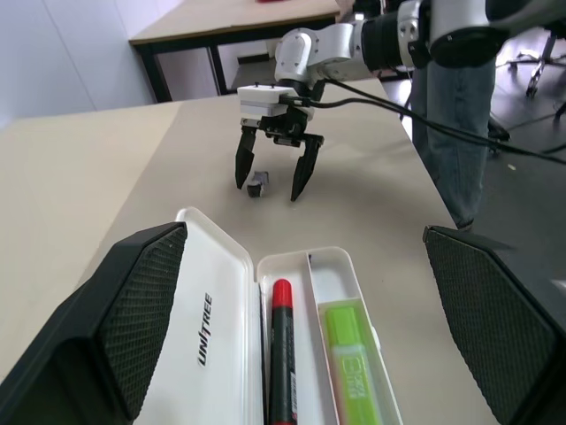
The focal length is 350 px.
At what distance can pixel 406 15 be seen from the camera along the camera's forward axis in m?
0.318

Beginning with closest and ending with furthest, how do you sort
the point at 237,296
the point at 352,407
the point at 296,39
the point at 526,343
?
the point at 526,343 < the point at 352,407 < the point at 237,296 < the point at 296,39

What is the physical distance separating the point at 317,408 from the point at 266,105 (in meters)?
0.281

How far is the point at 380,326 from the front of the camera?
0.275 m

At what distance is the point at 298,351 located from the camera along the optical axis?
263mm

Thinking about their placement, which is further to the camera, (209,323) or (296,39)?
(296,39)

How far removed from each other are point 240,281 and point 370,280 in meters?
0.114

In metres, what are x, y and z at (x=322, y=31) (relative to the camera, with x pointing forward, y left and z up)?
(0.372, -0.043, 0.195)

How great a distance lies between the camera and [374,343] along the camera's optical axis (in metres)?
0.248

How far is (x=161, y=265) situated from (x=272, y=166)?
396 mm

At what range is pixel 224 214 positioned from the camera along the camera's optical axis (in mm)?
404

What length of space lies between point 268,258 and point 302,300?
0.168ft

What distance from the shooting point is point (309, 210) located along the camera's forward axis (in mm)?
393

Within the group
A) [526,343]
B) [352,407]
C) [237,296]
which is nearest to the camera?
[526,343]

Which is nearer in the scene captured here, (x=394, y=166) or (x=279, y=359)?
(x=279, y=359)

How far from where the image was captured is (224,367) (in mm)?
224

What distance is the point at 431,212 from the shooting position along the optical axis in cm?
36.6

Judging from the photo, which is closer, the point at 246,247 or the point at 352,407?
the point at 352,407

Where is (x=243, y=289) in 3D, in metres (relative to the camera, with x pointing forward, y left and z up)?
(0.293, 0.033, -0.063)

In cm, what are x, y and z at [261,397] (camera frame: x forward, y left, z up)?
(22.9, 1.4, -12.2)

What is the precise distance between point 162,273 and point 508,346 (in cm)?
7.5

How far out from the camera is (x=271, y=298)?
0.298m

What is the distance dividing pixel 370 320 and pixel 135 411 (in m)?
0.238
